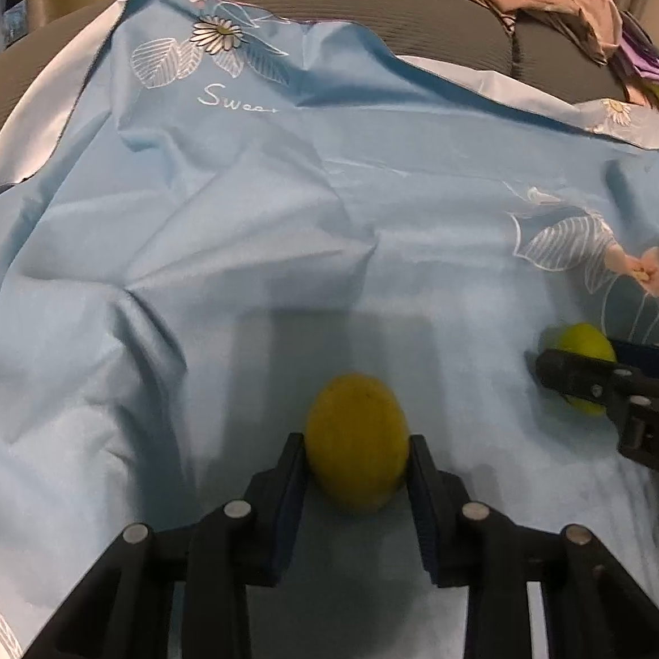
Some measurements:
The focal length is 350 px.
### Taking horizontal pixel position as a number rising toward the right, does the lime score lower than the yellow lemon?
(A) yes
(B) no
(B) no

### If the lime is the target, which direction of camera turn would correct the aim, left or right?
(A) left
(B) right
(B) right

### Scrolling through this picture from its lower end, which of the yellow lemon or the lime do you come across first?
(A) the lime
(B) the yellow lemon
(B) the yellow lemon

